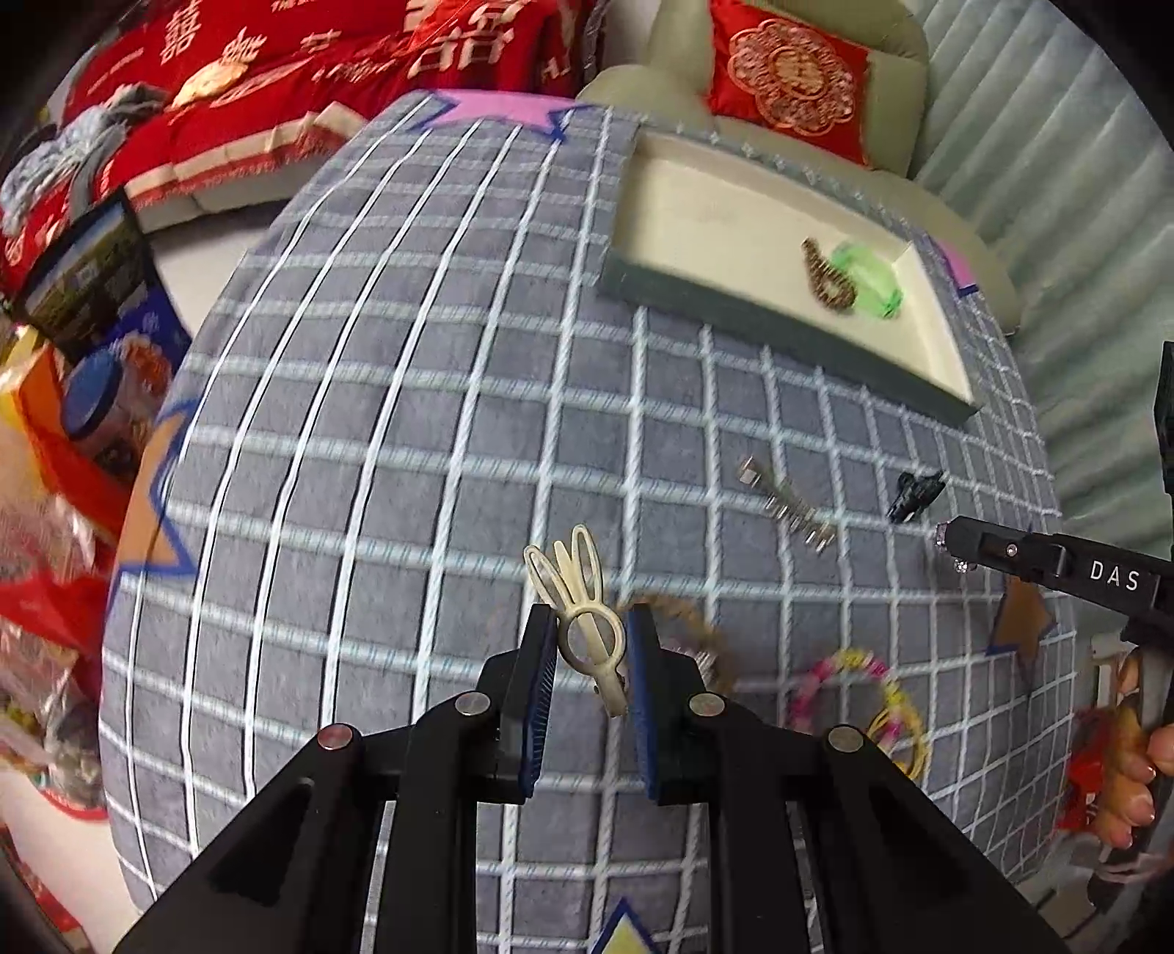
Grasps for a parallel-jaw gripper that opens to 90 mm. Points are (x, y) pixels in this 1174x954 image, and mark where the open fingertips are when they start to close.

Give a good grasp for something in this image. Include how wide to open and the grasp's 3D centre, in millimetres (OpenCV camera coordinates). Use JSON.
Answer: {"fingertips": [[892, 474], [928, 516]], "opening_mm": 38, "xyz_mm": [195, -4, 228]}

